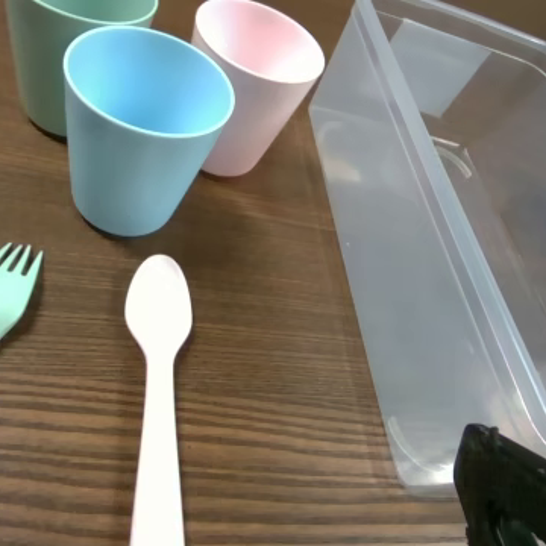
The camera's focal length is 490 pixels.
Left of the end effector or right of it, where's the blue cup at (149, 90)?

Left

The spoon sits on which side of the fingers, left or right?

Left

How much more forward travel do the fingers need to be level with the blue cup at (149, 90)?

20 cm

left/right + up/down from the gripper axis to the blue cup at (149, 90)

Left: 4 cm; up: 5 cm

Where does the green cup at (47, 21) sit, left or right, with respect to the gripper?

Left

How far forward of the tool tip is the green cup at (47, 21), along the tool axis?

18 cm

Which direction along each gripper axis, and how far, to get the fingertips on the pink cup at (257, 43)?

Right: 2 cm; up: 7 cm; forward: 26 cm

